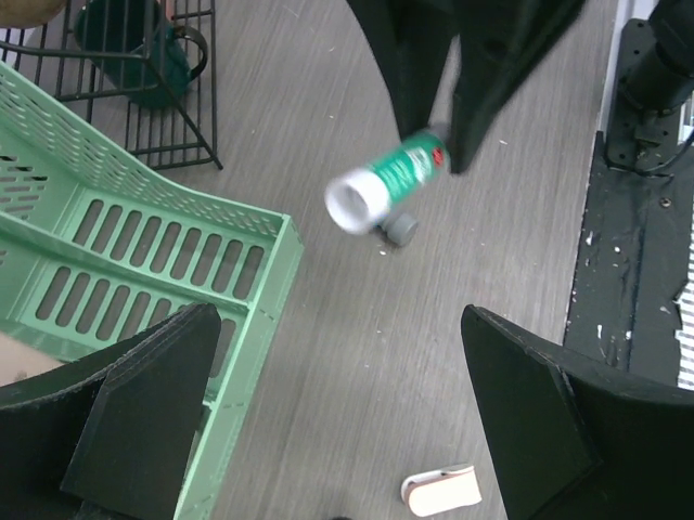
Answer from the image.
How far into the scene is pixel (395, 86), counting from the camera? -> Approximately 165mm
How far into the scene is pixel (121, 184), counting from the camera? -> Approximately 414mm
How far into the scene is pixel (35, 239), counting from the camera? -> Approximately 366mm
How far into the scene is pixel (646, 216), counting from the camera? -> Approximately 436mm
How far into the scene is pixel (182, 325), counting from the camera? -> Approximately 118mm
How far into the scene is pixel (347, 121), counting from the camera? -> Approximately 484mm
